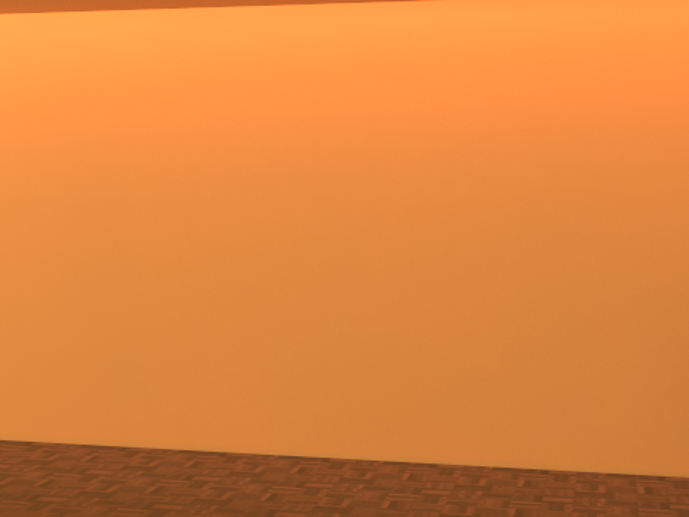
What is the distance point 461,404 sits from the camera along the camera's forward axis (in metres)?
4.94

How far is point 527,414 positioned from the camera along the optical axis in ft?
16.1

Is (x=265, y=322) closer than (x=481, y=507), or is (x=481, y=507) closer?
(x=481, y=507)

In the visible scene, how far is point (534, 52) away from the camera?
481 cm

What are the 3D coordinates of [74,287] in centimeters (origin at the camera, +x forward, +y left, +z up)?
(524, 111, -12)

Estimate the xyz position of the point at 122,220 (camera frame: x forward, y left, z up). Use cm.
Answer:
(518, 90, 15)

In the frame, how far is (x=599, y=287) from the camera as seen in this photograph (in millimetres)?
4812

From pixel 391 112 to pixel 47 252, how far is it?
1542mm

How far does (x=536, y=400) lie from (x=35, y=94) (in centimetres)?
235

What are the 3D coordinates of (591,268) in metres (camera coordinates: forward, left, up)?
(4.81, -0.92, -0.04)

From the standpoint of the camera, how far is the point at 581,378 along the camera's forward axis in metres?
4.84

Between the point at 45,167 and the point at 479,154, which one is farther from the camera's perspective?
the point at 45,167

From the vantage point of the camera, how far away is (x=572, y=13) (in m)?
4.77

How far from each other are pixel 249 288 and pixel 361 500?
107cm

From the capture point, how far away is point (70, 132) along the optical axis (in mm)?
5204

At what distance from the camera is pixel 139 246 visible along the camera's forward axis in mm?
5172

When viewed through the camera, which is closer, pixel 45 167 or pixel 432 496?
pixel 432 496

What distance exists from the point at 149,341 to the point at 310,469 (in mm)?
874

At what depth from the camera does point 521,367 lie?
16.0 feet

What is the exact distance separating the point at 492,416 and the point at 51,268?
1889mm

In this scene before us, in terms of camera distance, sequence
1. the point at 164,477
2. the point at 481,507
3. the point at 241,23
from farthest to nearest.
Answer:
the point at 241,23 → the point at 164,477 → the point at 481,507

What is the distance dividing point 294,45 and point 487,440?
66.7 inches

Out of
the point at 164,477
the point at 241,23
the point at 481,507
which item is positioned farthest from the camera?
the point at 241,23
